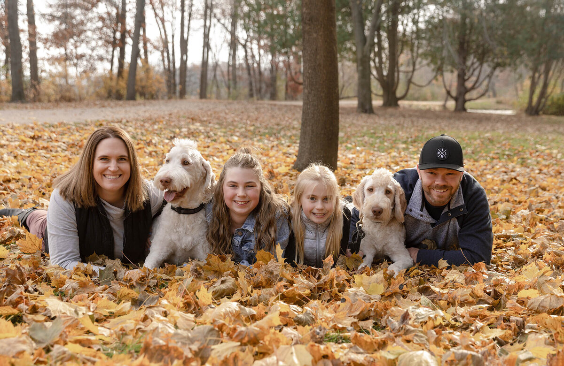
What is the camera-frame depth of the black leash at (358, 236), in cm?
398.8
